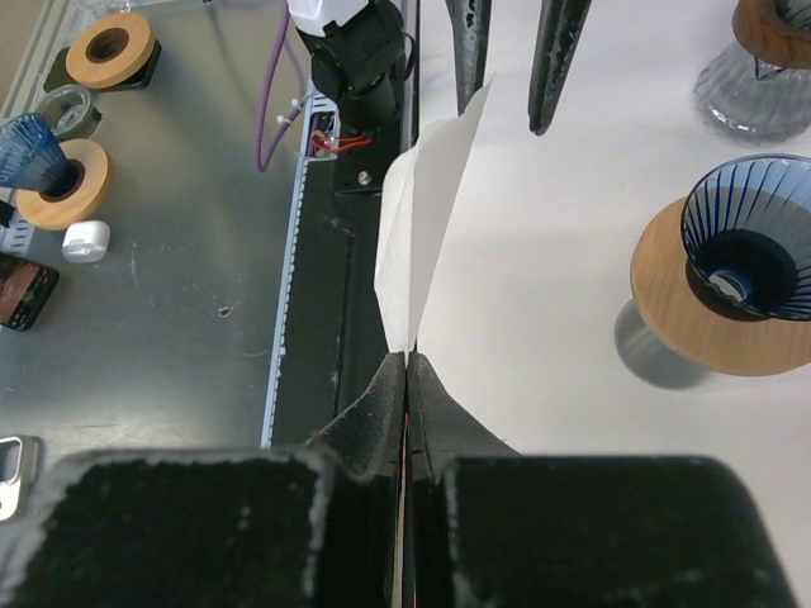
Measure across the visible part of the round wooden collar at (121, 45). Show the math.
Physical size: about 12.1 cm
Opposite edges: (68, 72), (151, 30)
Size in pixels = sqrt((151 - 68)^2 + (72 - 30)^2) = 93 px
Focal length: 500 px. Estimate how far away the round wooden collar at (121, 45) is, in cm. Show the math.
Depth = focal length * physical size / size in pixels = 500 * 12.1 / 93 = 65.1 cm
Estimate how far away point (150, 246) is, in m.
0.559
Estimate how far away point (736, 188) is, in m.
0.275
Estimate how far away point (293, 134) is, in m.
0.579
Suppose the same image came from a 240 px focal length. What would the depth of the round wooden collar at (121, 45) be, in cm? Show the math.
Depth = focal length * physical size / size in pixels = 240 * 12.1 / 93 = 31.2 cm
